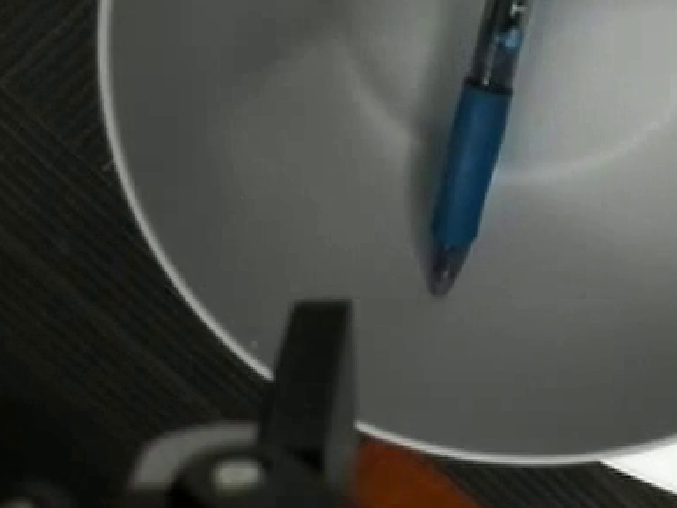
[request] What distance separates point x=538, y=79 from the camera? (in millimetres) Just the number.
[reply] 297
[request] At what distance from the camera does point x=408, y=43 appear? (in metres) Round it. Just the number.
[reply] 0.29
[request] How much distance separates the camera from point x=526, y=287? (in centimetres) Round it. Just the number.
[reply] 29
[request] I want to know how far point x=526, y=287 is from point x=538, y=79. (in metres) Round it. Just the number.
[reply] 0.05
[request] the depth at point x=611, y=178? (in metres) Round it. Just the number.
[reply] 0.30
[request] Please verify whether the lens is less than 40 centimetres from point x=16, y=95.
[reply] No
